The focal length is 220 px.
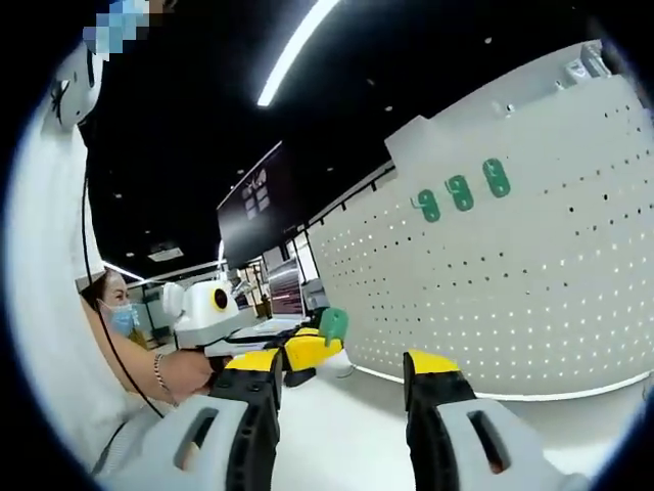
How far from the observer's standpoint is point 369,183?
3.909 m

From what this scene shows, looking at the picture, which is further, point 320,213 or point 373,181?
point 320,213

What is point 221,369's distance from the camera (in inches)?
6.43

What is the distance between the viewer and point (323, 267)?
0.524 m

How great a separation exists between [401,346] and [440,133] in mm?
2804

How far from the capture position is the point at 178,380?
0.479ft

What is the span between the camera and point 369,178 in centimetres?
386.6

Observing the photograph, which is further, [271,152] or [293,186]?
[271,152]

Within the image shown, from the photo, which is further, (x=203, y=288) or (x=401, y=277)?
(x=401, y=277)

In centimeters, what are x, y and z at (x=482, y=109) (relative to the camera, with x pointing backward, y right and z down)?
(-171.5, 169.9, -167.2)

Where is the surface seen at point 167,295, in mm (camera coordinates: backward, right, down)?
(-174, -184, 47)

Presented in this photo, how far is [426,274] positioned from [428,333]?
0.102 meters

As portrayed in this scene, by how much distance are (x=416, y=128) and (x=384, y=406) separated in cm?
309.0

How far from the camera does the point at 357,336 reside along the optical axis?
1.558 ft

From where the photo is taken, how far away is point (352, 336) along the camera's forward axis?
1.615 feet

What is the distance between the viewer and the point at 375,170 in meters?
3.719

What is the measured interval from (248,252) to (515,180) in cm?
93.9
